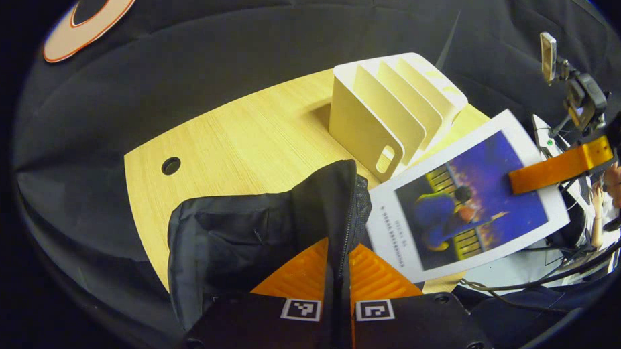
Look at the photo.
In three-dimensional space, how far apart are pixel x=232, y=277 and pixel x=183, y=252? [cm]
approximately 9.3 centimeters
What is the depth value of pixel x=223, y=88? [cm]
approximately 52.5 centimeters
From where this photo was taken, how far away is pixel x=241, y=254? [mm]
approximately 322 millimeters
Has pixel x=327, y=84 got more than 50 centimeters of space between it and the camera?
yes
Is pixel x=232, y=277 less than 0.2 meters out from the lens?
no
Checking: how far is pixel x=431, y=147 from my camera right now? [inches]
approximately 20.9 inches
